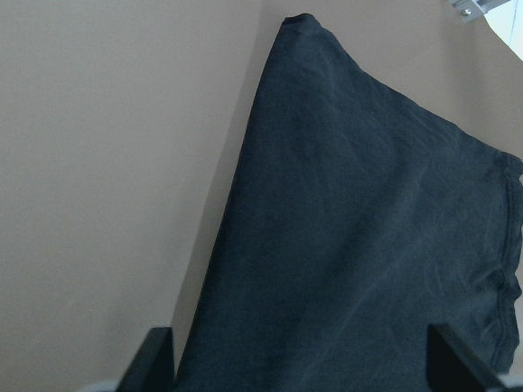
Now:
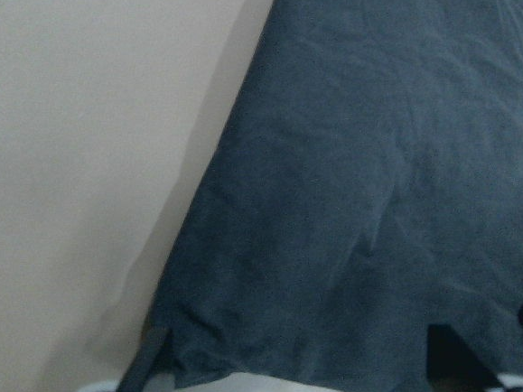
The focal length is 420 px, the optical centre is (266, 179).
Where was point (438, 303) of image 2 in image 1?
out of view
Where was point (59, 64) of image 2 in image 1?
out of view
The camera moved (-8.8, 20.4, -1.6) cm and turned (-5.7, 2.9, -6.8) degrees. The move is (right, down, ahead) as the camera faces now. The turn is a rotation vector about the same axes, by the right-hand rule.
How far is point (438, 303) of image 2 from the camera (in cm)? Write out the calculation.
In image 1: out of view, so can't triangulate
Depth ≈ 27.9 cm
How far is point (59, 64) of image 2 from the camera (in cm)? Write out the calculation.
In image 1: out of view, so can't triangulate
Depth ≈ 19.3 cm
